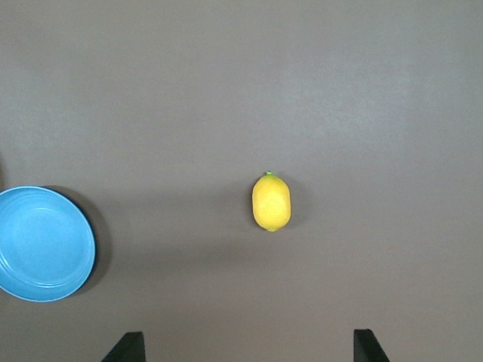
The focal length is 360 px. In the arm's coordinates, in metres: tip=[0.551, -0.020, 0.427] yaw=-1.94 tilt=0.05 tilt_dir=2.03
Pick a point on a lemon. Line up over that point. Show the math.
Lemon: at (272, 208)
Where the gripper would land: (272, 206)
Offset right in the image ~ -0.001 m
Offset up in the image ~ -0.003 m
Image right, in the arm's axes = (cos(yaw), sin(yaw)) = (cos(-1.94), sin(-1.94)) = (-0.361, -0.933)
Image up, in the arm's axes = (-sin(yaw), cos(yaw)) = (0.933, -0.361)
Move = offset right * image right + offset up * image up = -0.001 * (-0.361, -0.933) + (-0.003) * (0.933, -0.361) = (-0.002, 0.002) m
Target = tip + move = (0.551, -0.020) + (-0.002, 0.002) = (0.549, -0.018) m
Length of the move = sqrt((-0.002)**2 + 0.002**2) = 0.003 m
Lined up before moving (within 0.02 m)? 0.003 < 0.02, so yes
